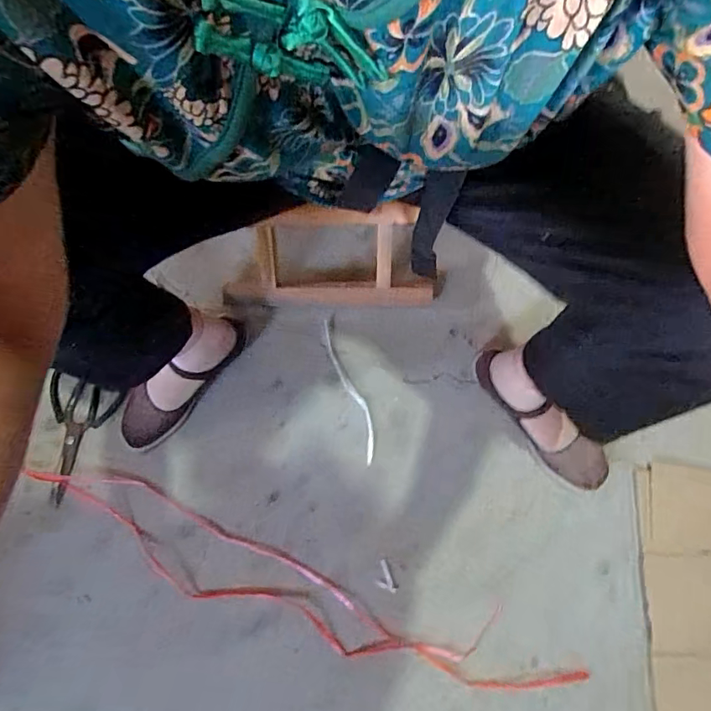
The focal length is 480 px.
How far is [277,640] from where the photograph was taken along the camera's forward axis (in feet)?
1.942

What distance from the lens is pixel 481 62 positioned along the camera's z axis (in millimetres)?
215

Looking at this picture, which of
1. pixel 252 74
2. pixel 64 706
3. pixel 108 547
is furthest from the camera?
pixel 108 547

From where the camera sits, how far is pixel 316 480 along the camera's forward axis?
0.650 metres

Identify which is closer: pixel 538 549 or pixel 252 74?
pixel 252 74

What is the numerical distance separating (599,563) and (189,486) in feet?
1.774

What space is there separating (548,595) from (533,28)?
24.39 inches

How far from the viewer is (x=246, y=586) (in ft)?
1.995

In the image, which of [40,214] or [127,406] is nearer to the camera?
[40,214]

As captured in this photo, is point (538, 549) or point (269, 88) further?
point (538, 549)

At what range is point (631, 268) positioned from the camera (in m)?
0.309

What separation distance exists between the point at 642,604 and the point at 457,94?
0.632 m

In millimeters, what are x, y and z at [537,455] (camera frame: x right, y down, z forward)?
(247, 136, 647)

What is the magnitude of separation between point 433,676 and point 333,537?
20.3cm

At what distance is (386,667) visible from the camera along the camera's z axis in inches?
23.20

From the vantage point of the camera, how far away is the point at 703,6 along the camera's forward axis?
6.53 inches

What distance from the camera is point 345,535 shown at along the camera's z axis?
62.7cm

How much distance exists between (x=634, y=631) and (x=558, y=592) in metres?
0.091

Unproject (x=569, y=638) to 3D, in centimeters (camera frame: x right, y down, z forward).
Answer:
(26.2, 34.6, 58.3)

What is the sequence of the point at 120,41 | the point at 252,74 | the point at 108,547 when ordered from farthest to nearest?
the point at 108,547 > the point at 252,74 > the point at 120,41

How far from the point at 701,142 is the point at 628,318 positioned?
13.8 centimetres

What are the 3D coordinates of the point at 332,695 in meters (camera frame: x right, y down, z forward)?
(-0.028, 0.416, 0.582)

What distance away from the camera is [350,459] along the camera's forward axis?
655 mm
